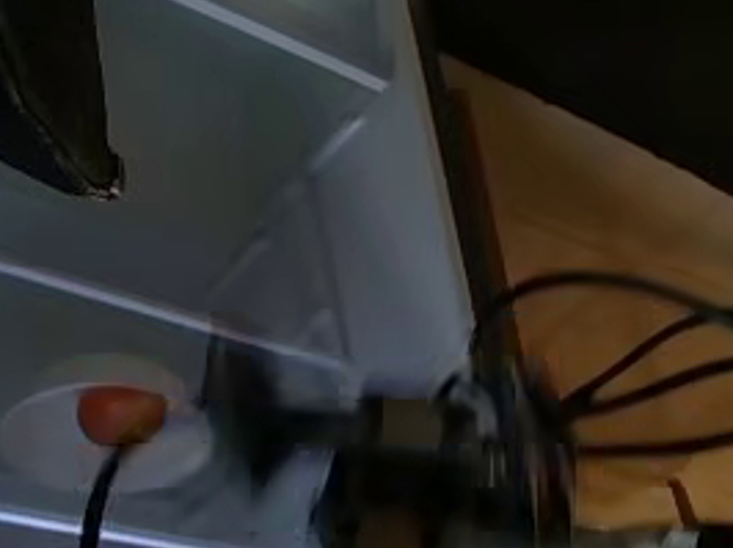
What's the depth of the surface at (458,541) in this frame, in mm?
304 millimetres
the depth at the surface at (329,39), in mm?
862 millimetres
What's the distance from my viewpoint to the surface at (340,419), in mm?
329 millimetres
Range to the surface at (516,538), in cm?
32.8 centimetres
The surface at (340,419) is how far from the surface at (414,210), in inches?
20.1 inches
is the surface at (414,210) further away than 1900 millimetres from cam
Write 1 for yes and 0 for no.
0
